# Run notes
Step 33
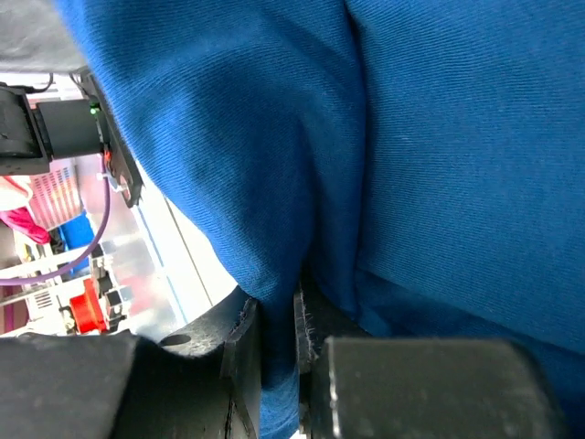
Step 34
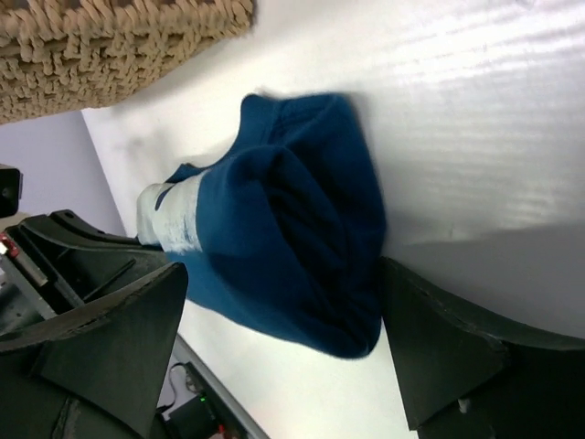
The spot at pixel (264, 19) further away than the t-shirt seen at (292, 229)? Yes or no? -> Yes
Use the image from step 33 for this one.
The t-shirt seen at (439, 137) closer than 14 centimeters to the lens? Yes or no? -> Yes
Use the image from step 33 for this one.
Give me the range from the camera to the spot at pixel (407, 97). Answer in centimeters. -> 10.6
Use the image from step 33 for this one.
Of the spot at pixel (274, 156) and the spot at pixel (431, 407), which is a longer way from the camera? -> spot at pixel (274, 156)
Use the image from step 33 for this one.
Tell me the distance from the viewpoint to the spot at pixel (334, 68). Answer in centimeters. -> 10.9
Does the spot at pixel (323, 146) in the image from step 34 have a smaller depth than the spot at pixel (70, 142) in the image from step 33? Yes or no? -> Yes
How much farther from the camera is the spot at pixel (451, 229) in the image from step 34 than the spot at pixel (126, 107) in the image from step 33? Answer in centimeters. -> 2.8
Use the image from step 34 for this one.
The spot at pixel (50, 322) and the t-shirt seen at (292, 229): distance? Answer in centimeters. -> 7.9
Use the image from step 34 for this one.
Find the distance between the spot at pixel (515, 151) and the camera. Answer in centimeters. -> 9.8
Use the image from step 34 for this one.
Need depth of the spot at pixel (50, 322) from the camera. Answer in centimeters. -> 8.7
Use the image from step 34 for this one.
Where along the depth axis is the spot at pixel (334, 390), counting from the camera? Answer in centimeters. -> 22.9
